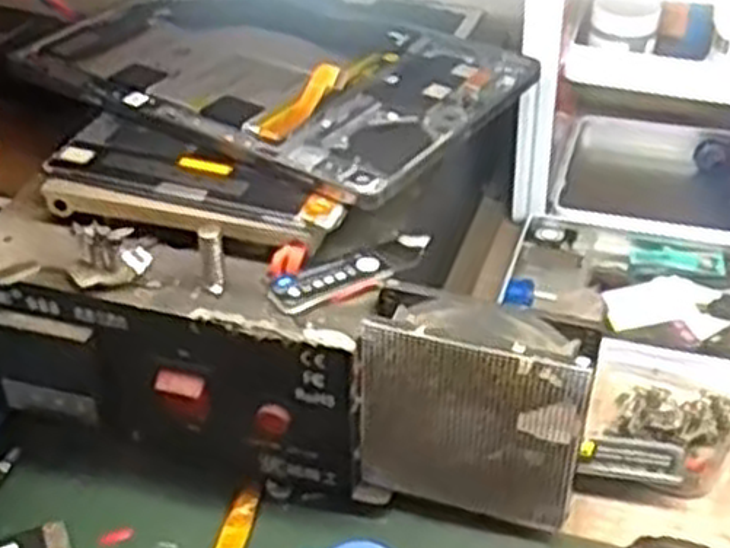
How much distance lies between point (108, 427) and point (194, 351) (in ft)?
0.196

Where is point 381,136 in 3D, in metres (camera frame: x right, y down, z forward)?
(0.006, -0.055, 0.424)

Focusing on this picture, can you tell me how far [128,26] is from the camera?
1.669 ft

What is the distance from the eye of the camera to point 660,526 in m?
0.408

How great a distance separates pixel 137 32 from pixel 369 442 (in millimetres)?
231

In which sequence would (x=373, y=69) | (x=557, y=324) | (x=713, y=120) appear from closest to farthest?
(x=557, y=324), (x=373, y=69), (x=713, y=120)

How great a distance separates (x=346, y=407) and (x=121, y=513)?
107 mm

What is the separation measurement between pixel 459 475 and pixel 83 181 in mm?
185

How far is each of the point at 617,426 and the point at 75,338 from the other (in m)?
0.225

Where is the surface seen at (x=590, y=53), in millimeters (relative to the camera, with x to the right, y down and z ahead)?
(107, -104, 504)

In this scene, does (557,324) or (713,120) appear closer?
(557,324)

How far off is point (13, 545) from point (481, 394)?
0.188 metres

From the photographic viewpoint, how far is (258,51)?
1.591ft

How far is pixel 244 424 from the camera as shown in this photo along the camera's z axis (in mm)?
399

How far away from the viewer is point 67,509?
416 mm

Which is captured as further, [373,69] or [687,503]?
[373,69]

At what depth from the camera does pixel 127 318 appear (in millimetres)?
388

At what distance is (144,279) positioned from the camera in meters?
0.393

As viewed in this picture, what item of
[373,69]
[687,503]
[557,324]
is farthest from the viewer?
[373,69]

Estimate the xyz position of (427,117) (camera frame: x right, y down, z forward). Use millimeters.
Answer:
(25, -64, 432)

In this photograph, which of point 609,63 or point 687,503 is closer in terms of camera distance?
point 687,503

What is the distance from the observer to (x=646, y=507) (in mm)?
416

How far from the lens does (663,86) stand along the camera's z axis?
505 millimetres
